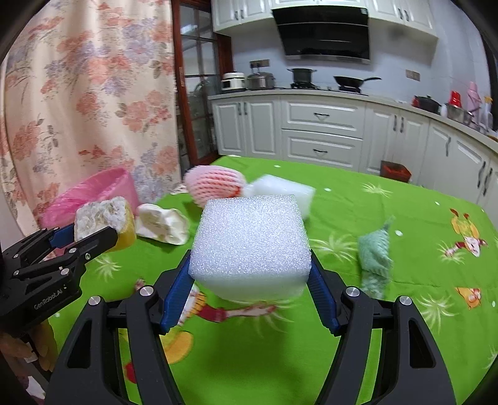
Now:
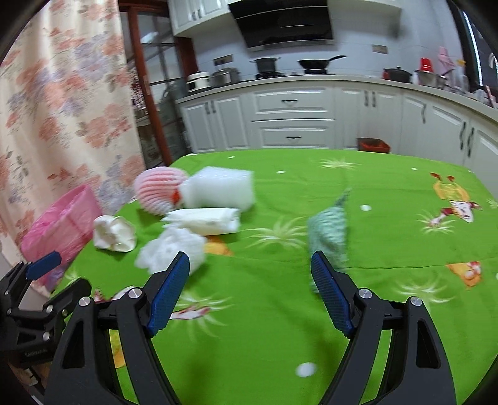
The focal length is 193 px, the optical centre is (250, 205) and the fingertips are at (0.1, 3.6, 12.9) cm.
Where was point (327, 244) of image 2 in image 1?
[379, 259]
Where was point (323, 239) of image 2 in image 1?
[377, 255]
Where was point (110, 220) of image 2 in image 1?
[163, 211]
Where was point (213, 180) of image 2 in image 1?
[276, 190]
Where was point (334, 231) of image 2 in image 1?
[383, 249]
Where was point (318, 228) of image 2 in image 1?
[373, 246]
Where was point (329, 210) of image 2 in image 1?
[379, 232]
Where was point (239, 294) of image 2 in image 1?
[304, 295]
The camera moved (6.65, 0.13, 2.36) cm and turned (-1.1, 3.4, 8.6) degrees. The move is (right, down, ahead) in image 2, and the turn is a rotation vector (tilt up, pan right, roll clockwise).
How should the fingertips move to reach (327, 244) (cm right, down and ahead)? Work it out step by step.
Same point in image 1: (379, 259)
Lens distortion: too large to triangulate
Estimated depth ~ 14.2 cm
Right of the camera ~ 6.1 cm
Down from the camera ~ 3.1 cm
Offset = (right, down, depth) - fingertips = (6.1, 3.1, 14.2) - (0.1, 3.6, 12.9) = (6.0, -0.5, 1.3) cm
Between the fingers? no
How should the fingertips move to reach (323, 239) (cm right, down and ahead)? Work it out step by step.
Same point in image 1: (377, 255)
Lens distortion: too large to triangulate
Estimated depth ~ 14.5 cm
Right of the camera ~ 5.9 cm
Down from the camera ~ 2.7 cm
Offset = (right, down, depth) - fingertips = (5.9, 2.7, 14.5) - (0.1, 3.6, 12.9) = (5.8, -0.9, 1.6) cm
Between the fingers? no
